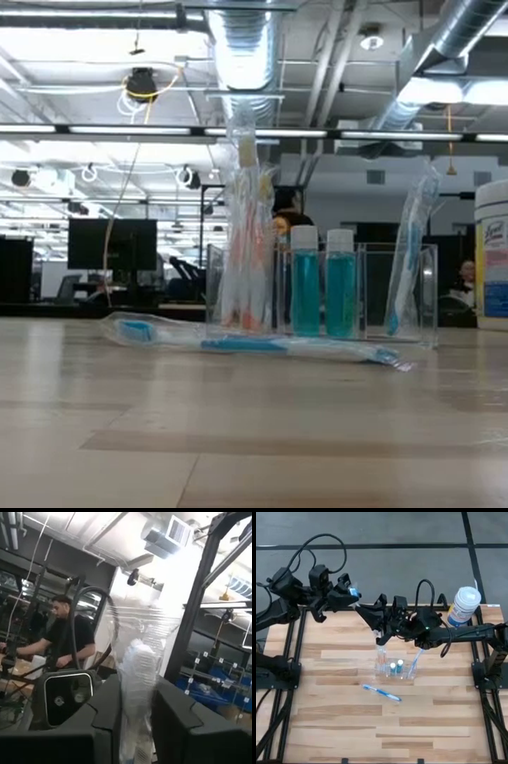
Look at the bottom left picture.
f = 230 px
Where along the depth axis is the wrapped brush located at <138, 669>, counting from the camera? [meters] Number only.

0.084

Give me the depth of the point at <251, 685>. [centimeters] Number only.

546.8

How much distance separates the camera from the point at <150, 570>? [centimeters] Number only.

466.8

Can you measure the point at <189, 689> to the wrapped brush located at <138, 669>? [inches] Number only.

203.3

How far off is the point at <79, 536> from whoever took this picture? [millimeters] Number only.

4293

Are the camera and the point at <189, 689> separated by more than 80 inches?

Yep.

